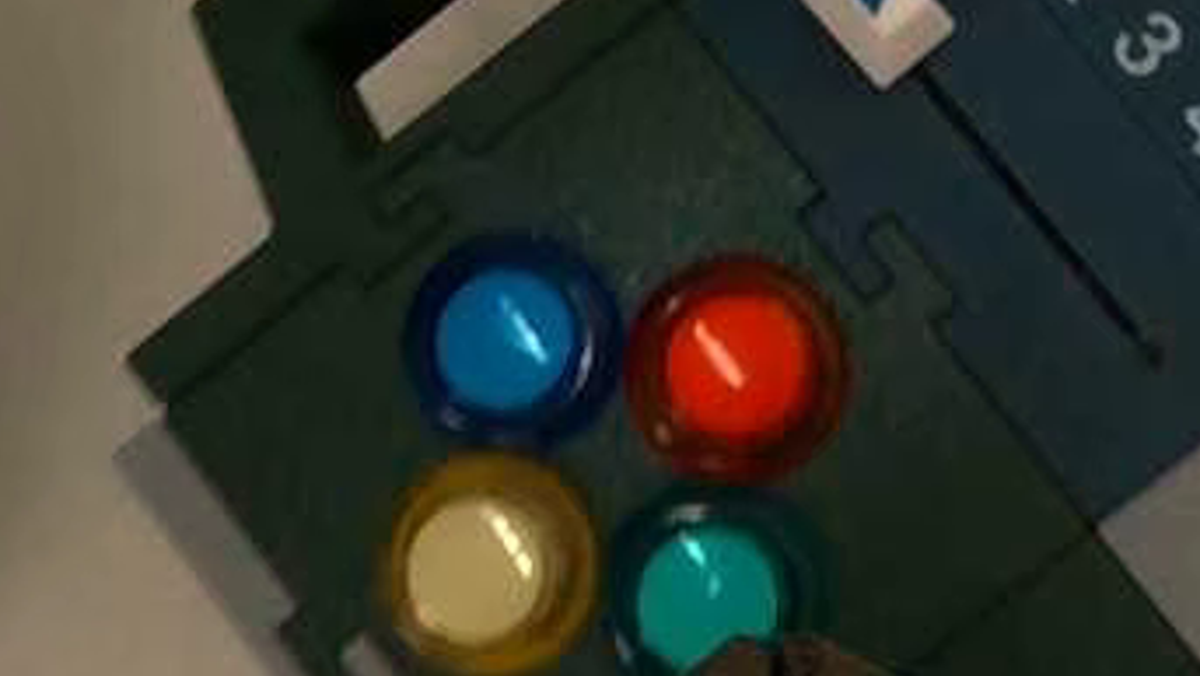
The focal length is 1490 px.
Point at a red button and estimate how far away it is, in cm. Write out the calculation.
Position in the image: (739, 373)
Endpoints: (738, 257), (738, 485)
Size in pixels = 485 - 257 = 228 px
Physical size ~ 3.3 cm
Depth = focal length * physical size / size in pixels = 1490 * 3.3 / 228 = 21.6 cm
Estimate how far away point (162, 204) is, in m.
0.321
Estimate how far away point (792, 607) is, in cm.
21.4
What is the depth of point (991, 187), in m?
0.218
